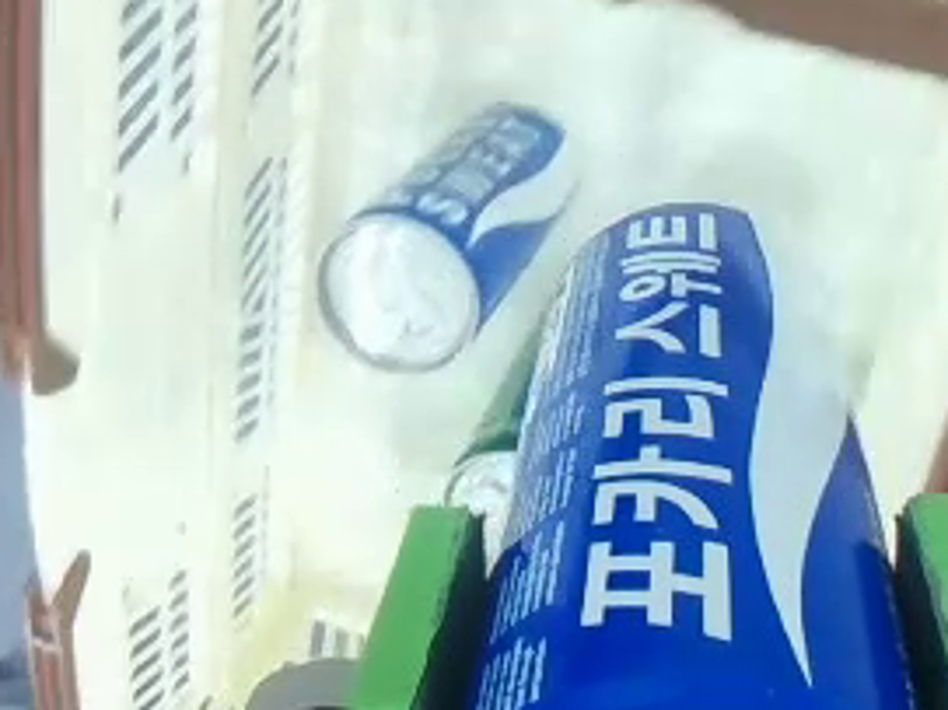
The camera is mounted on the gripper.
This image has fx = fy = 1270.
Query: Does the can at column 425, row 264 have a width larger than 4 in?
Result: No
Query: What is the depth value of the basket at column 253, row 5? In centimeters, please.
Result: Roughly 39.8 cm
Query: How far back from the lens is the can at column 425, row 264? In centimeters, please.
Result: Roughly 35.9 cm
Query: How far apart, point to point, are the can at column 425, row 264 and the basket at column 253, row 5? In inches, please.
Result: Roughly 4.4 in
